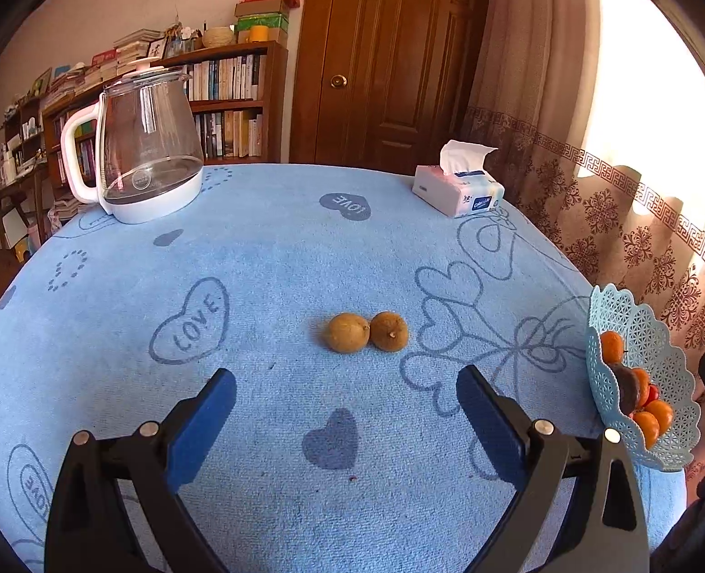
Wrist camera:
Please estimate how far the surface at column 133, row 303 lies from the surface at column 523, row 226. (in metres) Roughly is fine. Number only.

0.52

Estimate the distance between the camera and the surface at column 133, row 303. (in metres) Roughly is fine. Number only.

0.17

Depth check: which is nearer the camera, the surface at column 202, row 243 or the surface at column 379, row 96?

surface at column 202, row 243

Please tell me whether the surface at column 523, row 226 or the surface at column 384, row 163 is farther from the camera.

surface at column 384, row 163

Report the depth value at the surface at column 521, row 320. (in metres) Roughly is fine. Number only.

0.22

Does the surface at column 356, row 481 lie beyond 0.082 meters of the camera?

Yes.

